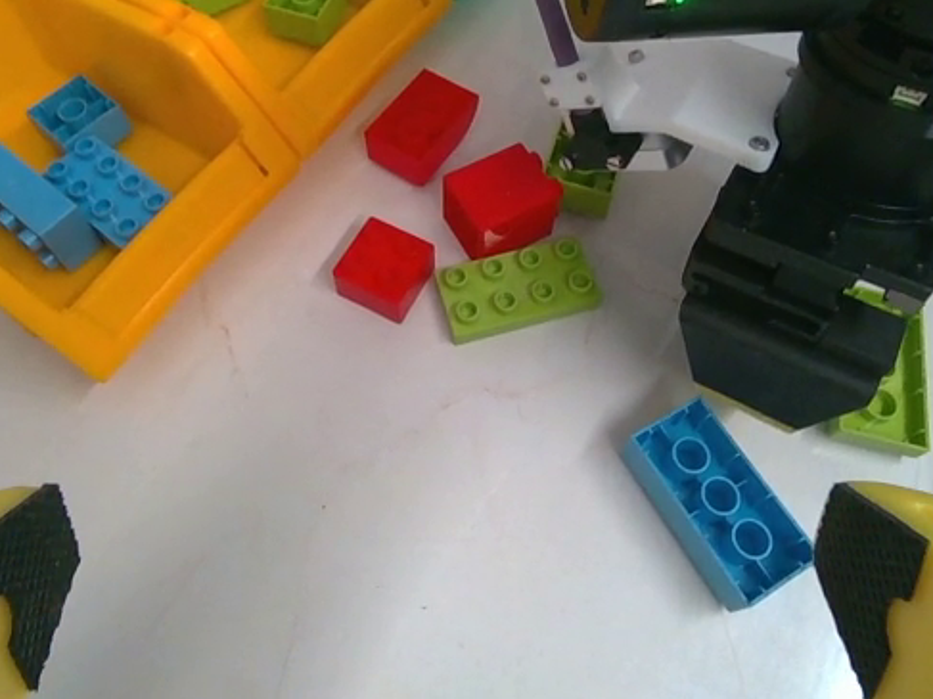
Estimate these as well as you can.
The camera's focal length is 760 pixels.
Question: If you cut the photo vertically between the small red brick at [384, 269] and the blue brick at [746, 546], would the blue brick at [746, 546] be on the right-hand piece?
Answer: yes

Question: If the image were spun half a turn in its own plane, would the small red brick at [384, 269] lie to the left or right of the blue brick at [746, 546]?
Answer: right

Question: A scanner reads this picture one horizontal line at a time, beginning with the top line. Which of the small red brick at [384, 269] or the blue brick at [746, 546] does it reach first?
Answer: the small red brick

